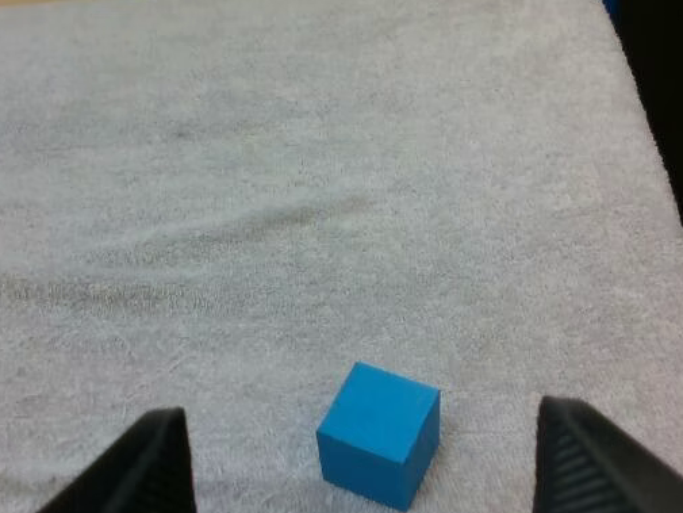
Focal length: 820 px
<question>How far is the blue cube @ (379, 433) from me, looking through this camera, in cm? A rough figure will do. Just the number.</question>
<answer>33</answer>
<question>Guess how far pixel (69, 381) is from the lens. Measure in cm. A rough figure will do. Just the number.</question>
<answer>40</answer>
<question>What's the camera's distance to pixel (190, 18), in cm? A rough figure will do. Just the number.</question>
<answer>64</answer>
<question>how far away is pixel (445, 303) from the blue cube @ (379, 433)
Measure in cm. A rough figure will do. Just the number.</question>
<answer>11</answer>
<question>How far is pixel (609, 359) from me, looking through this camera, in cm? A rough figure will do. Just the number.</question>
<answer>39</answer>
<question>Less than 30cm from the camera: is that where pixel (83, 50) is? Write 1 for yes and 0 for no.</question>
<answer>0</answer>
